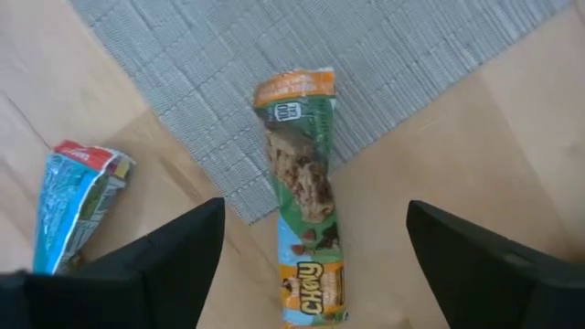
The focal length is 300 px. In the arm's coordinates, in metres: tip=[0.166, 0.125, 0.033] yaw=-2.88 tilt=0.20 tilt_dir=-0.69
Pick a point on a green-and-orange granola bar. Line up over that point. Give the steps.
Green-and-orange granola bar: at (302, 183)
Where the gripper would land: (320, 199)
Gap right in the image ≈ -0.007 m
Gap up in the image ≈ 0.007 m
Image right, in the arm's axes = (cos(yaw), sin(yaw)) = (cos(-2.88), sin(-2.88)) = (-0.966, -0.259)
Image up, in the arm's axes = (-sin(yaw), cos(yaw)) = (0.259, -0.966)
Move = gap right · image right + gap up · image up = -0.007 · (-0.966, -0.259) + 0.007 · (0.259, -0.966) = (0.009, -0.005) m
Target = tip + move = (0.166, 0.125) + (0.009, -0.005) = (0.175, 0.120) m
Distance to move = √(0.009² + (-0.005)²) = 0.010 m
Lined up before moving (within 0.02 m)? 0.010 < 0.02, so yes
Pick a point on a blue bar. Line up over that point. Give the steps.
Blue bar: at (74, 206)
Where the gripper would land: (320, 199)
Gap right in the image ≈ -0.112 m
Gap up in the image ≈ -0.005 m
Image right, in the arm's axes = (cos(yaw), sin(yaw)) = (cos(-2.88), sin(-2.88)) = (-0.966, -0.259)
Image up, in the arm's axes = (-sin(yaw), cos(yaw)) = (0.259, -0.966)
Move = gap right · image right + gap up · image up = -0.112 · (-0.966, -0.259) + (-0.005) · (0.259, -0.966) = (0.107, 0.034) m
Target = tip + move = (0.166, 0.125) + (0.107, 0.034) = (0.273, 0.159) m
Distance to move = √(0.107² + 0.034²) = 0.112 m
Lined up before moving (within 0.02 m)? 0.112 ≥ 0.02, so no
